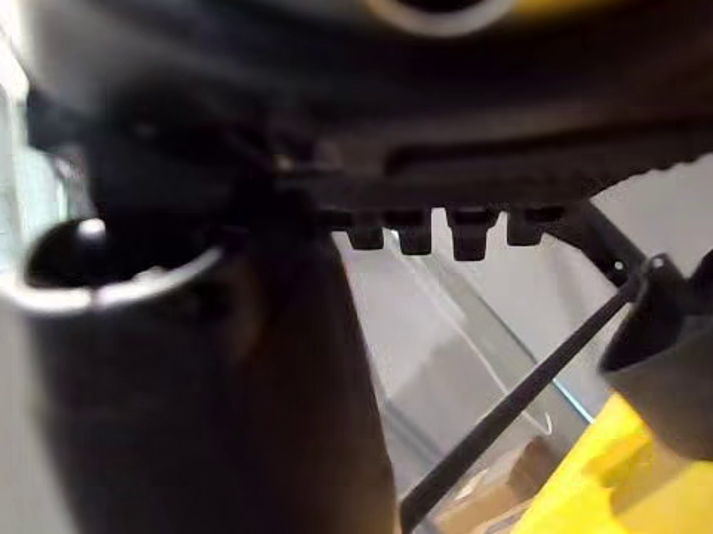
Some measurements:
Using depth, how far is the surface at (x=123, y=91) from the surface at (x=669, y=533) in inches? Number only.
6.7
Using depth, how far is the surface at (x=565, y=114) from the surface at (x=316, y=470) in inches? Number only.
2.2
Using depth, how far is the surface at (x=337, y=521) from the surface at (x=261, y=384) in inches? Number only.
1.0
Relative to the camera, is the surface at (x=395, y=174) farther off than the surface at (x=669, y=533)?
No
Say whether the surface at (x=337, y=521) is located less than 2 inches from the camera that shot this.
No
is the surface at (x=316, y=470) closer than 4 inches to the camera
Yes
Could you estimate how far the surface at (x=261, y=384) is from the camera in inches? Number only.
2.2
